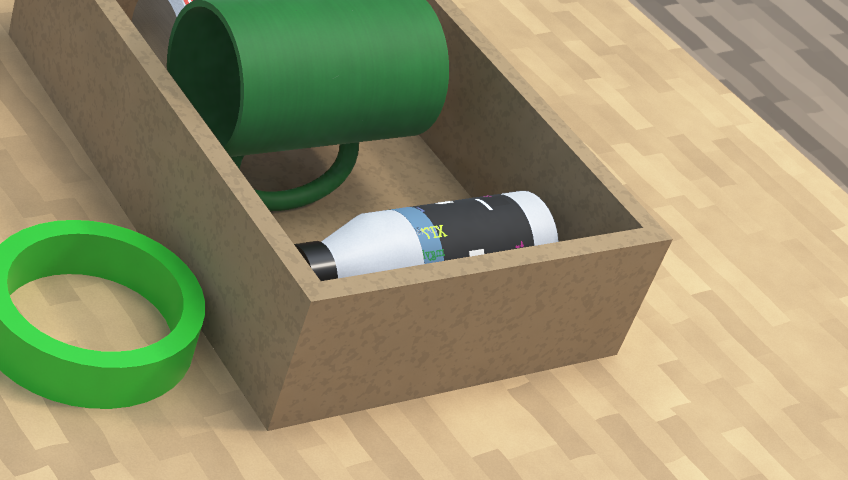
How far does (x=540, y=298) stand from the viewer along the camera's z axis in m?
0.807

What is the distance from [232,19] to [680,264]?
29.5cm

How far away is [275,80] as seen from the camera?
0.802 meters

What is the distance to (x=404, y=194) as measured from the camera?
925 millimetres

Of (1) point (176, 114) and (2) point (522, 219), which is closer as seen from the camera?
(1) point (176, 114)

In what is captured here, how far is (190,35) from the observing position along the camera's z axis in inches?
33.33

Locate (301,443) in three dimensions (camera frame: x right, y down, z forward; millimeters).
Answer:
(-53, 87, 763)

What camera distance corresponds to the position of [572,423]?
82.6 cm

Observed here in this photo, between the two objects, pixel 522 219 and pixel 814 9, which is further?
pixel 814 9

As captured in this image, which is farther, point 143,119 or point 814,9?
point 814,9

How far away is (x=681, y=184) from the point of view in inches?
40.10

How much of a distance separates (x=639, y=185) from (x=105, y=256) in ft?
1.105

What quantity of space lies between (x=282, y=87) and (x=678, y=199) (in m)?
0.293

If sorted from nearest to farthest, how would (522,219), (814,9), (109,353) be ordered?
(109,353) < (522,219) < (814,9)

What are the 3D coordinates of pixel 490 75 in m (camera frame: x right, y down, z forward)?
(0.034, -0.085, 0.914)

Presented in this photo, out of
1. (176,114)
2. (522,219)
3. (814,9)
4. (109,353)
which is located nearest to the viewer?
(109,353)

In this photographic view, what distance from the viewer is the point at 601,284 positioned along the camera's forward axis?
82.6 centimetres

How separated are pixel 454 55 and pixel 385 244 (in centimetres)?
16.5

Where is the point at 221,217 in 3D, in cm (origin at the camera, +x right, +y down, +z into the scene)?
(-8.8, -1.0, 77.2)

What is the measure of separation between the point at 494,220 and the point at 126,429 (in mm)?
209

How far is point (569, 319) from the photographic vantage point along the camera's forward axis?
0.832 meters

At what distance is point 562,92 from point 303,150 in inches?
7.89

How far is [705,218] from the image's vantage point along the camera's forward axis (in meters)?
0.998
